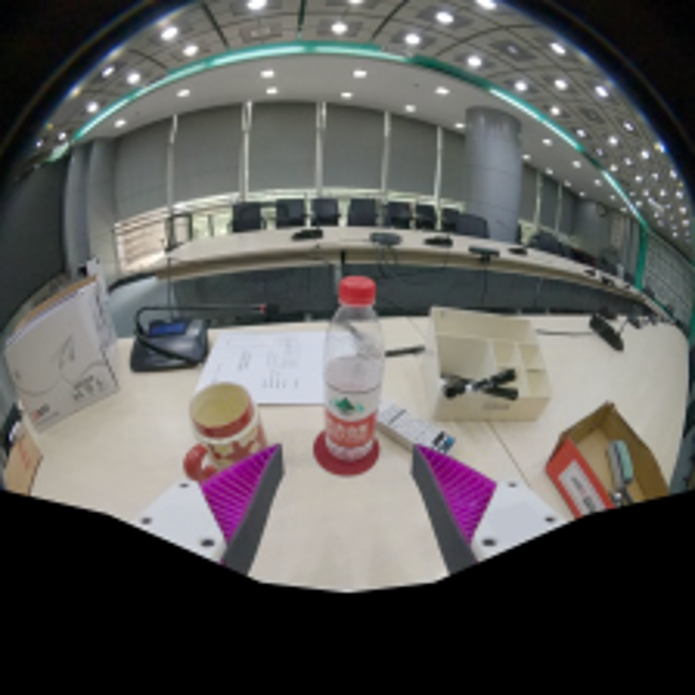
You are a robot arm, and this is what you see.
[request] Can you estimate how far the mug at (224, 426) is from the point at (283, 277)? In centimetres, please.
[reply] 173 centimeters
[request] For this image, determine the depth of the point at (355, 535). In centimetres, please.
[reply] 25 centimeters
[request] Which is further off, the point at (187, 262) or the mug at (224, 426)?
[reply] the point at (187, 262)
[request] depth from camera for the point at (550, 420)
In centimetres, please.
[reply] 39 centimeters
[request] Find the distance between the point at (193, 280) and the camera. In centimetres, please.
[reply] 166 centimeters
